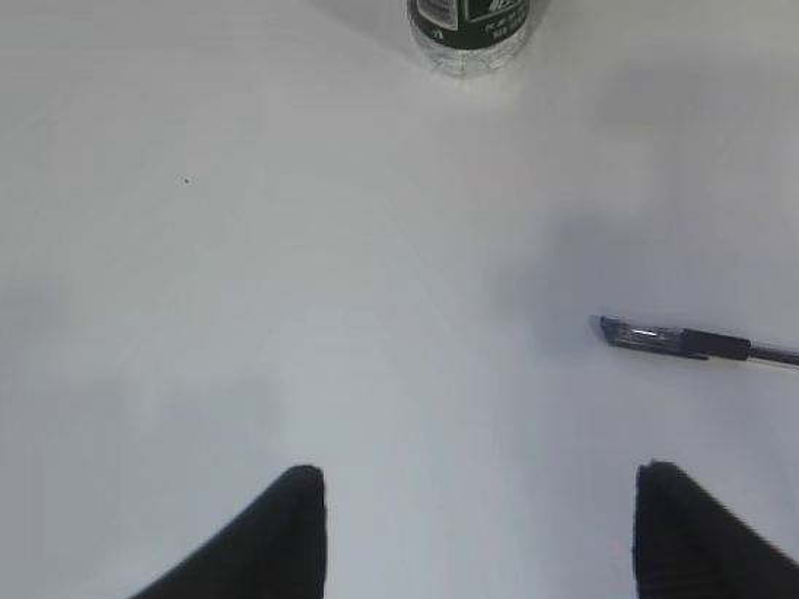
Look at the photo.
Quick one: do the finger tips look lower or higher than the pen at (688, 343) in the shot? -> Lower
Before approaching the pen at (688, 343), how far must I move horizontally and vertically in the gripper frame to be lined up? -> Right by 9.8 centimetres, then down by 5.3 centimetres
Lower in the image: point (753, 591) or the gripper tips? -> Point (753, 591)
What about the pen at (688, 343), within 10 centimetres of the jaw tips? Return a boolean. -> False
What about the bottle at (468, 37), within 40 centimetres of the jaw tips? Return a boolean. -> True
